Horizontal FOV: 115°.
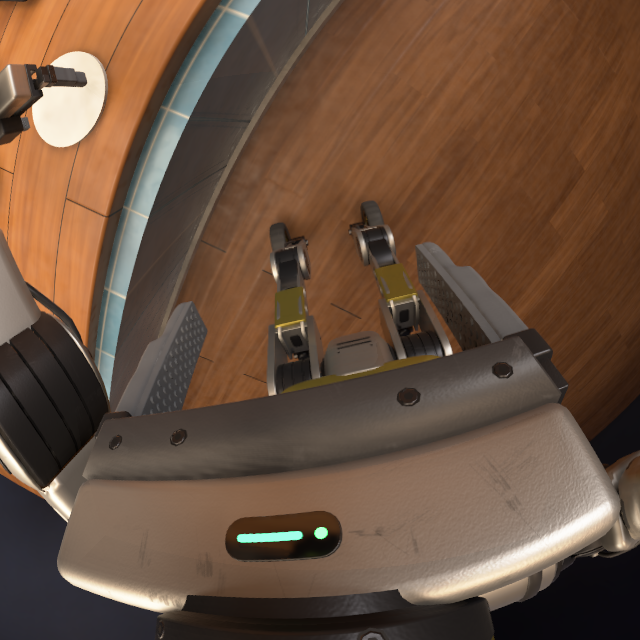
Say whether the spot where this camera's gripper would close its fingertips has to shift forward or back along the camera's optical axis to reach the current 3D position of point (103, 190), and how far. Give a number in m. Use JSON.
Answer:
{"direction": "forward", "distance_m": 0.222}

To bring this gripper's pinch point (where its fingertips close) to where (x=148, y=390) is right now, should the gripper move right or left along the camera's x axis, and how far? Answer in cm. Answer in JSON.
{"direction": "left", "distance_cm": 5.4}

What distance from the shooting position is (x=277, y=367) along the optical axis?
0.594 m

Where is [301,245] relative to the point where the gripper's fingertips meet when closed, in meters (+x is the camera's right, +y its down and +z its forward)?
(-0.042, -0.184, 0.682)

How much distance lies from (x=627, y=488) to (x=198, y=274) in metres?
1.510

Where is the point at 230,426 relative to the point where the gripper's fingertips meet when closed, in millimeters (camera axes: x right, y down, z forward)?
(-11, 37, -89)

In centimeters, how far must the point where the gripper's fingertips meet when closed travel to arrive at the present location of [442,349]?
45.2

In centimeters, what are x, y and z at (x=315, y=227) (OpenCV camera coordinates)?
(-1.9, -38.5, 128.8)

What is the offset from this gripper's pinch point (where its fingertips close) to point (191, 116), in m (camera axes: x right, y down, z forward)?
(-0.187, -0.293, 0.235)

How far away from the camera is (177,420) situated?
6.8cm

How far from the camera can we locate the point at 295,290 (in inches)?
28.63

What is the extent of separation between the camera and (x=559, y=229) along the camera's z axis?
1316 mm

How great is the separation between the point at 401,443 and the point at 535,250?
1.786 meters

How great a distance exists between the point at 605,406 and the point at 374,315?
3.229 metres

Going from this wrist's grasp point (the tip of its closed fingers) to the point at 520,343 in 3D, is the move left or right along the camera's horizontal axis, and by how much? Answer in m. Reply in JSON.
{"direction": "right", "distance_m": 0.052}

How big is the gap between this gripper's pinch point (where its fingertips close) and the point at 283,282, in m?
0.626

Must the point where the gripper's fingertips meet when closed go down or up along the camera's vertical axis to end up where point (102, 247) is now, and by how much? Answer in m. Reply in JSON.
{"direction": "up", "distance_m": 0.105}

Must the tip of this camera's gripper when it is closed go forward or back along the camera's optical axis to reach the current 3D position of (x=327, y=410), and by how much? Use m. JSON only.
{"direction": "back", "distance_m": 0.090}

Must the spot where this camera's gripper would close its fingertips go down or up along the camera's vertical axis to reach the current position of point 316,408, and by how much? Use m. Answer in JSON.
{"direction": "down", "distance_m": 0.033}

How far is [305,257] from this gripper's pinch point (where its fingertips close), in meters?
0.701
